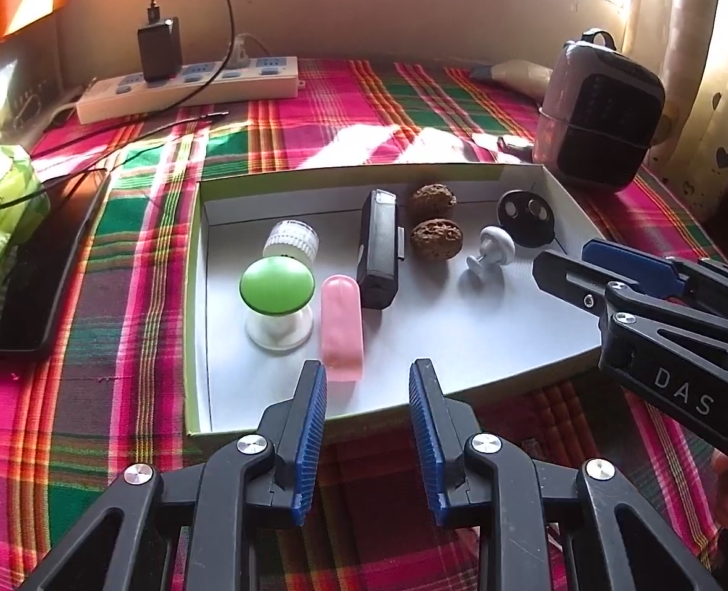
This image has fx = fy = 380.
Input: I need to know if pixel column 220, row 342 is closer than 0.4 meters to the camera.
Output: Yes.
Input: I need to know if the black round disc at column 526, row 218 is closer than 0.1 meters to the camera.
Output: No.
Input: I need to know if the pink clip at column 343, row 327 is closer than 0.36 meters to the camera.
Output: Yes.
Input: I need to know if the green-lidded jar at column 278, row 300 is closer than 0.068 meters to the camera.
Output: No.
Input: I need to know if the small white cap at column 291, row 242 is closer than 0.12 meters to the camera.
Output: No.
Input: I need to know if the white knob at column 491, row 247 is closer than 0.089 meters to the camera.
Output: No.
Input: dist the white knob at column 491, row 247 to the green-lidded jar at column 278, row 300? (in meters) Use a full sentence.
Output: Taking depth into account, the white knob at column 491, row 247 and the green-lidded jar at column 278, row 300 are 0.128 meters apart.
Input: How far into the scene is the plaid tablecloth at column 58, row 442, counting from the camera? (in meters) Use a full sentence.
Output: The range from the camera to the plaid tablecloth at column 58, row 442 is 0.130 meters.
